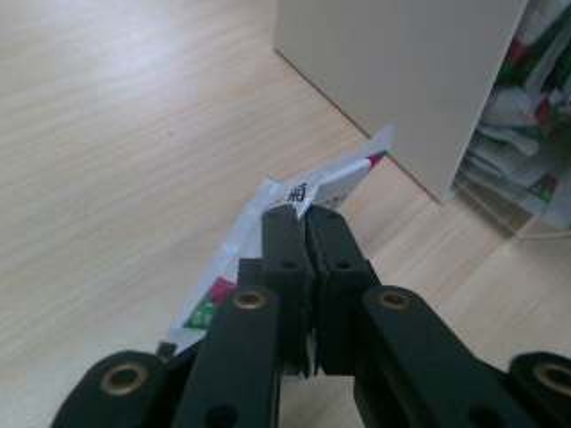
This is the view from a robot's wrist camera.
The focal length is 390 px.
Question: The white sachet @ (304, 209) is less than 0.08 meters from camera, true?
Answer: No

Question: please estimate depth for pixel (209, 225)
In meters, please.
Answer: 0.152 meters

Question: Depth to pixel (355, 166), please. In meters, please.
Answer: 0.124 meters

